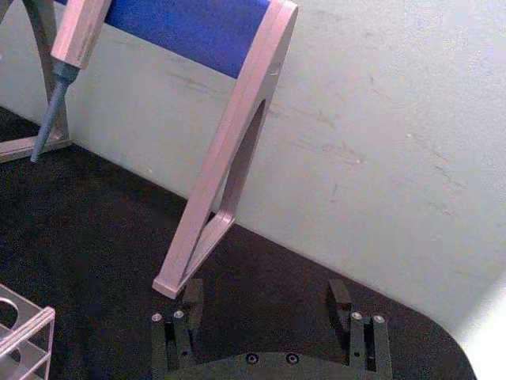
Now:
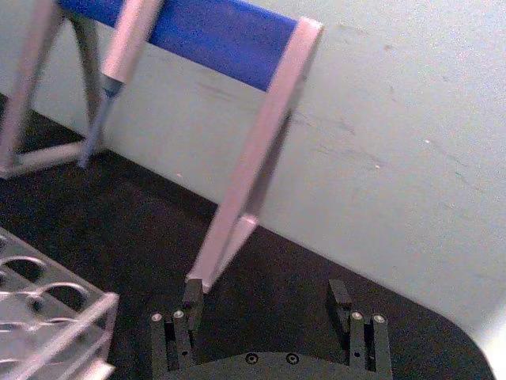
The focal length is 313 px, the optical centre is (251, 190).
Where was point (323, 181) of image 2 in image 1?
[301, 177]
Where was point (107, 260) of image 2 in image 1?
[62, 265]
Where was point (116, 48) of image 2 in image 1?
[66, 26]
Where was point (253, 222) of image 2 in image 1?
[228, 220]
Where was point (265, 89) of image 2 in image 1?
[236, 75]
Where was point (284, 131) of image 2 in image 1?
[258, 122]
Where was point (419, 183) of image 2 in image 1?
[400, 178]
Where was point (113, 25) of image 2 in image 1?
[66, 3]
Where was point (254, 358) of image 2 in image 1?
on the gripper
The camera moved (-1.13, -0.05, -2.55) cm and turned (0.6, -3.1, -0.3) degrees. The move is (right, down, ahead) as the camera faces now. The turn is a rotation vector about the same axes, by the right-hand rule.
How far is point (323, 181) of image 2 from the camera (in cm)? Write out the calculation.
In image 1: (301, 177)
Lens distortion: small
With the camera's turn undone = (301, 177) rotated by (-0.6, 3.1, 0.3) degrees = (319, 180)
Disparity in x = 319 − 323 = -4 px, too small to triangulate
Estimated depth ≈ 43.1 cm
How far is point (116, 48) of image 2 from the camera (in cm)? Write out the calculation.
In image 1: (66, 26)
Lens distortion: small
With the camera's turn undone = (66, 26) rotated by (-0.6, 3.1, 0.3) degrees = (90, 34)
Disparity in x = 90 − 116 = -26 px
Pixels from centre = 90 − 251 = -161 px
Depth = (focal length × move right − pixels from centre × move ahead) ÷ disparity = (313 × (-1.13) − (-161) × (-2.55)) ÷ (-26) = (-353.69 − 410.55) ÷ (-26) = -764.24 ÷ (-26) = 29.4 cm
